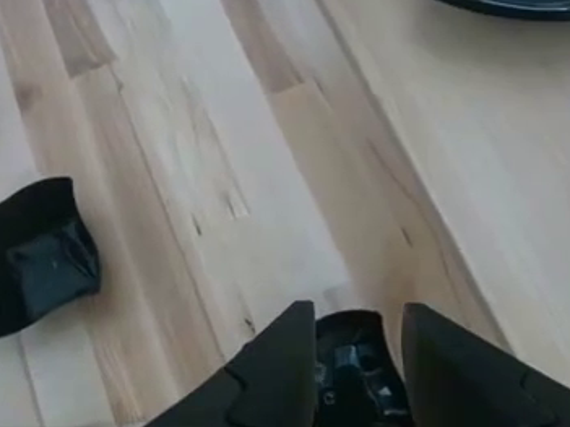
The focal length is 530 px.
Seen from the camera, the point at column 518, row 132 lies at a depth of 202 millimeters.
Comparing how far the point at column 375, row 77 and the point at column 254, row 8 are from the camera, the farther is the point at column 254, row 8.
The range from the camera to the point at column 500, row 52 is 214 millimeters.
In the real scene, the point at column 518, row 132 and the point at column 254, row 8 are separated by 276 millimeters, point to point.
